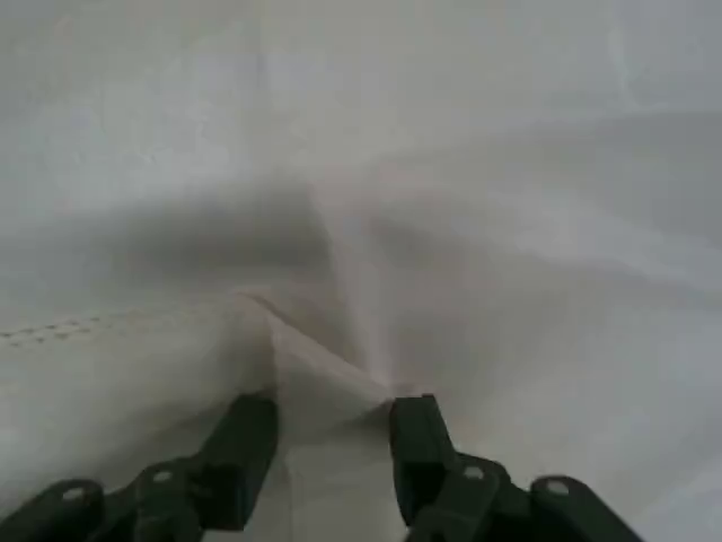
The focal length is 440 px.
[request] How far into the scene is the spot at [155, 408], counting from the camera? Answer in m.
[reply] Approximately 0.15 m.
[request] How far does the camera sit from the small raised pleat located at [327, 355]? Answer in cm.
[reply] Looks like 17 cm.
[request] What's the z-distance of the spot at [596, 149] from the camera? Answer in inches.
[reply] About 7 in.
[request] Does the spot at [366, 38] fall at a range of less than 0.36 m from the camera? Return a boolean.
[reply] True
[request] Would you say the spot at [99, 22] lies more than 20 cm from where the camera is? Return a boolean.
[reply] False
